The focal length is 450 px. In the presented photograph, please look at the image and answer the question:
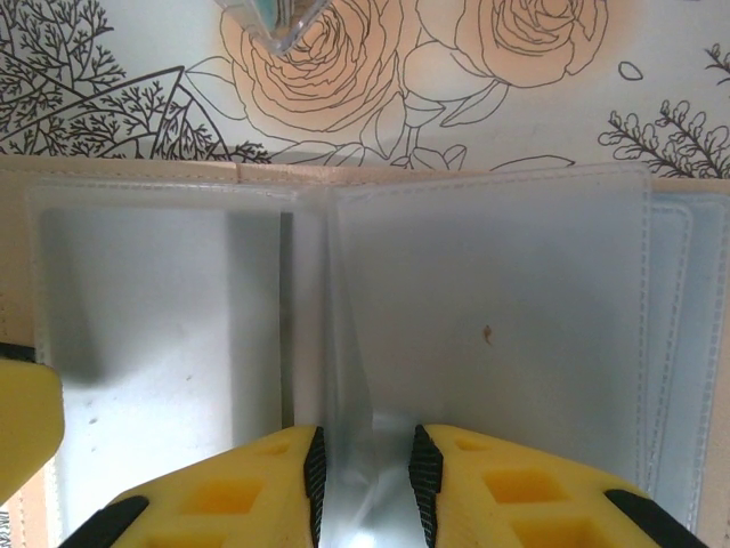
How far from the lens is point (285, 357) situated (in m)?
0.088

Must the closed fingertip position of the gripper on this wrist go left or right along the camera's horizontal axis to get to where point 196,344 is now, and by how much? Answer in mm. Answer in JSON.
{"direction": "left", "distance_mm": 36}

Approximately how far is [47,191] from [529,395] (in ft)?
0.343

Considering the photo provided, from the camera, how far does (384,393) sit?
86mm

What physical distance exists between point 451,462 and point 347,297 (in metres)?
0.034

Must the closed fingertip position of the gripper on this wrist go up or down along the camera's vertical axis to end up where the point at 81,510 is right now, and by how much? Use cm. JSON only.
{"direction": "down", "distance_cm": 2.0}

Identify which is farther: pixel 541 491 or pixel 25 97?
pixel 25 97

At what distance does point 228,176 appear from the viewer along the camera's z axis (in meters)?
0.093

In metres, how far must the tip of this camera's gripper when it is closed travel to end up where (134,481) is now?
0.055

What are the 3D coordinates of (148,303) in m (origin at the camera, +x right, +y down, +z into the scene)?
(-0.044, 0.006, 0.090)

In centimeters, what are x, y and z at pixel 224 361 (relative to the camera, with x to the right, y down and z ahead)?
(-2.9, 1.8, 9.0)

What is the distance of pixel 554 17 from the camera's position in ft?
0.264

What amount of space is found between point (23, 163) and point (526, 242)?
11.0cm

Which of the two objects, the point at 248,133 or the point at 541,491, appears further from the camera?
the point at 248,133

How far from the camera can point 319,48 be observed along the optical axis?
0.087 metres

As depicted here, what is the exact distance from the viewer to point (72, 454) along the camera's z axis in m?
0.099

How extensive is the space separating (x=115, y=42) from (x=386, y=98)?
0.059 meters

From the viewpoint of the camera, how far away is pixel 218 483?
69 mm

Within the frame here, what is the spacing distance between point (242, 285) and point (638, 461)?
8.1 cm

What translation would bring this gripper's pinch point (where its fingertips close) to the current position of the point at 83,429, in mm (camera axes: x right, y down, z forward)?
(-64, -1, 4)

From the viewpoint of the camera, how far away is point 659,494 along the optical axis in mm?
85

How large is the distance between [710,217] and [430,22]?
0.204 ft

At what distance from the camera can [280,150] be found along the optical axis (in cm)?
9.1

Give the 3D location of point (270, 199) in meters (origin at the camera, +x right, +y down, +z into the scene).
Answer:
(-0.018, -0.014, 0.084)
